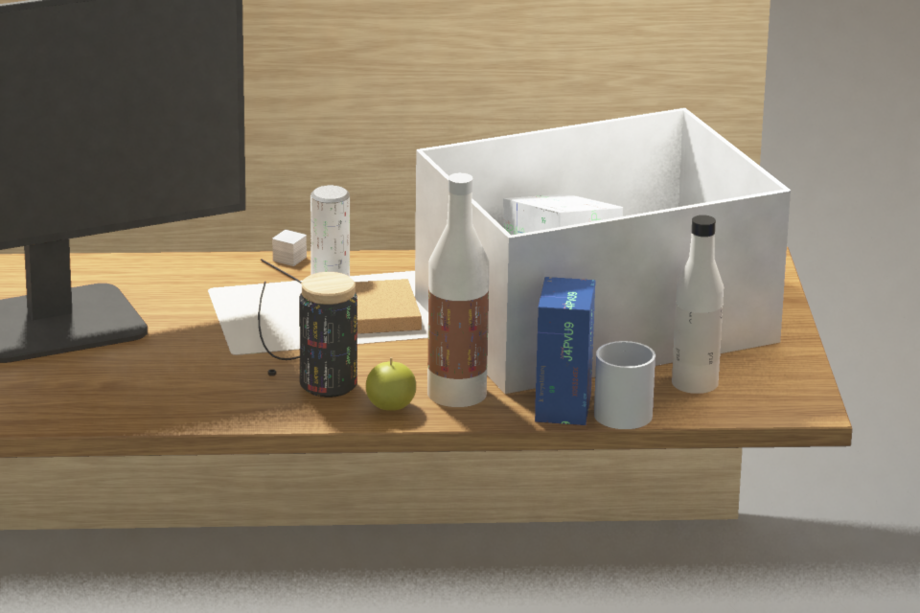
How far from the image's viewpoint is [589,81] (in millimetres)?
4702

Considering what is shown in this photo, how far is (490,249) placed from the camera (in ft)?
13.128

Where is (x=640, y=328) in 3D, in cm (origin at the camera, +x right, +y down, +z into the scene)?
(23.4, 2.8, 407.8)

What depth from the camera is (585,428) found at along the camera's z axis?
12.979 ft

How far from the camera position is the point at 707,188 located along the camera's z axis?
4.293 meters

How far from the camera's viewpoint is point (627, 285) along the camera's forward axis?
13.260 feet

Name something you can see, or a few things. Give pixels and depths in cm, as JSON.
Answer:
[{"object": "mug", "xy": [624, 385], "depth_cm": 392.9}, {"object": "jar", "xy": [328, 334], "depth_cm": 397.5}]

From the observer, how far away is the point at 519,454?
4.974m

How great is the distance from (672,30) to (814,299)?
1224 millimetres

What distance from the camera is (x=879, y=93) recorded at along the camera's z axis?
263.45 inches

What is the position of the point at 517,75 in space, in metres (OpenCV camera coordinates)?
(0.085, -0.344, 4.691)

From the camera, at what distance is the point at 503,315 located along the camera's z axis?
157.32 inches

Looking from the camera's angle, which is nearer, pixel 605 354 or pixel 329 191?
pixel 605 354

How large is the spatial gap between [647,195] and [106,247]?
900 mm

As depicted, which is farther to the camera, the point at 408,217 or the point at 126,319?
the point at 408,217

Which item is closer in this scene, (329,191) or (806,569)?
(329,191)

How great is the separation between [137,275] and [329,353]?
459 millimetres

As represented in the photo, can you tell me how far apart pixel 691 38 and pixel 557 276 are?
808 mm
